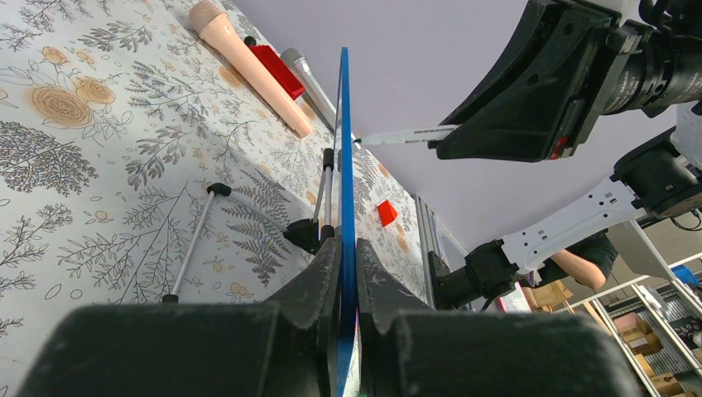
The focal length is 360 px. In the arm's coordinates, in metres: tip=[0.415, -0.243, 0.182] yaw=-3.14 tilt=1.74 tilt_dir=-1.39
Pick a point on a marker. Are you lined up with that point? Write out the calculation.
Marker: at (427, 134)
Going straight down, the gripper lands at: (149, 385)
Offset right in the image ~ 0.046 m
Offset up in the image ~ 0.130 m
Image right, in the arm's axes = (cos(yaw), sin(yaw)) = (cos(-3.14), sin(-3.14)) = (-1.000, -0.002)
Image up, in the arm's axes = (-sin(yaw), cos(yaw)) = (0.002, -1.000)
Move = offset right * image right + offset up * image up = 0.046 * (-1.000, -0.002) + 0.130 * (0.002, -1.000) = (-0.046, -0.130) m
Goal = tip + move = (0.415, -0.243) + (-0.046, -0.130) = (0.369, -0.373) m
Distance to move = sqrt((-0.046)**2 + (-0.130)**2) = 0.138 m
Lined up (within 0.02 m)? 0.138 >= 0.02, so no
